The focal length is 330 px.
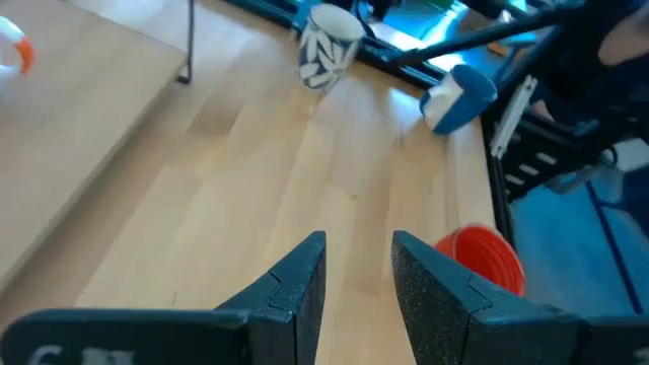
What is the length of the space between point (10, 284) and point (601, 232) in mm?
2720

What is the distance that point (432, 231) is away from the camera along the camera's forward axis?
1.523 feet

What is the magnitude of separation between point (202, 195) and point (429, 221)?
30.8 centimetres

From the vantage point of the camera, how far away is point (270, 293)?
0.064 m

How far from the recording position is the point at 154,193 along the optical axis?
35.4cm

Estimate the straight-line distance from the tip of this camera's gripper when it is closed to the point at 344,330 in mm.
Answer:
273

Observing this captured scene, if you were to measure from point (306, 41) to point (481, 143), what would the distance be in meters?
0.379

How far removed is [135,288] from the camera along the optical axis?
300 millimetres

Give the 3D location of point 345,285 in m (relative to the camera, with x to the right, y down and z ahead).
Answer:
(0.020, 0.114, 0.375)

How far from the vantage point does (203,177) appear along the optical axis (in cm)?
38.4

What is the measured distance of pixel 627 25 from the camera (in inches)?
43.78

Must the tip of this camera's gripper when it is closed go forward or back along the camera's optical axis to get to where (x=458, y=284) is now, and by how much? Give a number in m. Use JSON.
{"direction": "back", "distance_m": 0.041}

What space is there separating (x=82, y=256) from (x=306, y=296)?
1.060ft

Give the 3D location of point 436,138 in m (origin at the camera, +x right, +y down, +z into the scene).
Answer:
(0.194, -0.084, 0.583)

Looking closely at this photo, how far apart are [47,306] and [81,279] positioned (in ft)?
0.096

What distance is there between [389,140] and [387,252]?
0.199 meters

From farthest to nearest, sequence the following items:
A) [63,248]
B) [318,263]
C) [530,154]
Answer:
1. [530,154]
2. [63,248]
3. [318,263]

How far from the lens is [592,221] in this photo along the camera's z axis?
6.939 feet

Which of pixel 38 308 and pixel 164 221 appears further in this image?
pixel 164 221

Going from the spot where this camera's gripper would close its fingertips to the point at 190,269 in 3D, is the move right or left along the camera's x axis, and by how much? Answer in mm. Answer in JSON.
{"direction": "left", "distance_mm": 147}

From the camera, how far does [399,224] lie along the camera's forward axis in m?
0.449

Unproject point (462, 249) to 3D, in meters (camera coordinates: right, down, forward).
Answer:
(0.150, 0.071, 0.363)

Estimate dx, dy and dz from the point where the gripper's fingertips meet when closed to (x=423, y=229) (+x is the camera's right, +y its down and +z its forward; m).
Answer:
(0.124, 0.042, 0.350)

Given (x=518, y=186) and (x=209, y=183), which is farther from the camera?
(x=518, y=186)

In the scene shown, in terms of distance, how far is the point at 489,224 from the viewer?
51.3 centimetres

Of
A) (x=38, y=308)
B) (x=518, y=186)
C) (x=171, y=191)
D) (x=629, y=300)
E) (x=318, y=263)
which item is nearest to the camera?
(x=318, y=263)

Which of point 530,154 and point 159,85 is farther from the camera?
point 530,154
